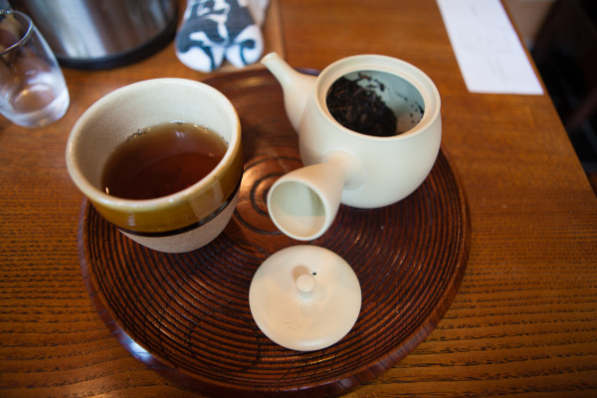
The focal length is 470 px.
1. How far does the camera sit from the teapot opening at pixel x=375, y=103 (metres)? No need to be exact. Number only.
0.30
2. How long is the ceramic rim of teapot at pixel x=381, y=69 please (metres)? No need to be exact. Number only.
0.07
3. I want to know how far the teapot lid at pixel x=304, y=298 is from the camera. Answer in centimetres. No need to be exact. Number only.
26
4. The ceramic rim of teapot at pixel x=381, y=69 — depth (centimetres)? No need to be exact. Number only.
28
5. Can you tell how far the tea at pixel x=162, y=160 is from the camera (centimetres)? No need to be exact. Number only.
29
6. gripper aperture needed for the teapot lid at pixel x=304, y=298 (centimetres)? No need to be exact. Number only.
6
